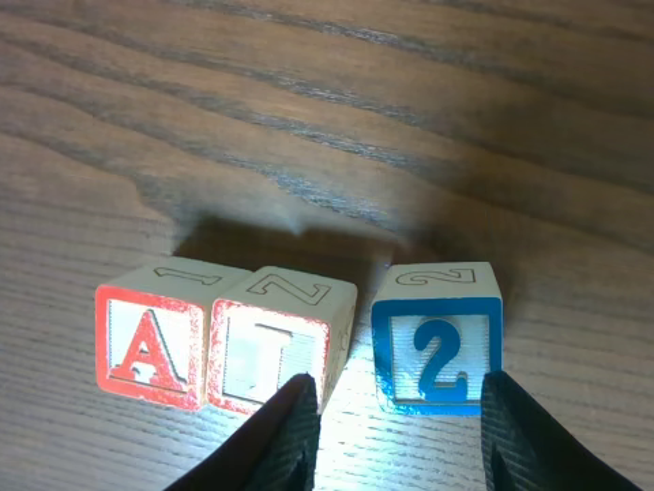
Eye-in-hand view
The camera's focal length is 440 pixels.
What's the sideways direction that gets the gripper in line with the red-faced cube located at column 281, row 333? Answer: left
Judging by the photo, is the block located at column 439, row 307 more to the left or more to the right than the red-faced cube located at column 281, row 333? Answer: right
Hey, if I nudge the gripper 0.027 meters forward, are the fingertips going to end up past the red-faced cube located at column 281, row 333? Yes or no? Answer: yes
